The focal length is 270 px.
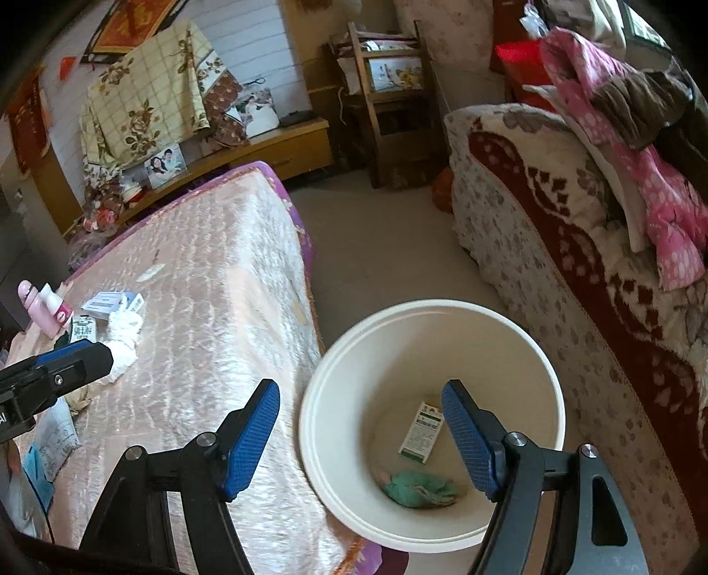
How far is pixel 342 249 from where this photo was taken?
1.03 m

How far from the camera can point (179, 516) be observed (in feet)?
0.39

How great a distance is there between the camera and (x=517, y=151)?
382mm

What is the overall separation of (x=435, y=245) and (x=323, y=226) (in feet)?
1.67

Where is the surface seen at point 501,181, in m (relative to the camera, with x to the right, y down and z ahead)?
(0.293, -0.266, 0.446)

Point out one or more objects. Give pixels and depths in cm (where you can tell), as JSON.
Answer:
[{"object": "small green-and-white box", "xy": [422, 431], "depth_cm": 40.5}, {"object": "white bucket", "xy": [548, 381], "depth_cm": 21.7}, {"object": "crumpled green wad", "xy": [420, 489], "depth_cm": 34.1}, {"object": "pink bottle", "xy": [37, 309]}, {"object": "wooden shelf", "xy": [387, 97], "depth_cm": 96.0}, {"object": "low cabinet", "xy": [274, 146], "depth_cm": 113.4}]

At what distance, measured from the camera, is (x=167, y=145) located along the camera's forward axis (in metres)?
1.05

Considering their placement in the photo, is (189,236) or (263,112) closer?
(189,236)

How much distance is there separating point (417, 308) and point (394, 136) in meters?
1.11

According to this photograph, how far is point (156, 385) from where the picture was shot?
0.20 meters

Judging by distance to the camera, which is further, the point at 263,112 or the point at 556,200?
the point at 263,112

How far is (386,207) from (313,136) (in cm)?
53.9

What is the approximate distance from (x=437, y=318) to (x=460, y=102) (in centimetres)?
131.3

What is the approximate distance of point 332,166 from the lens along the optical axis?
4.898ft

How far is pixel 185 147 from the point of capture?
3.790ft

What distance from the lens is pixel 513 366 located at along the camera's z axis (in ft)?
0.90

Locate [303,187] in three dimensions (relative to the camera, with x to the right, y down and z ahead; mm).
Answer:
(-315, -761, 1504)

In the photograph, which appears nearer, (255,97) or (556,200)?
(556,200)
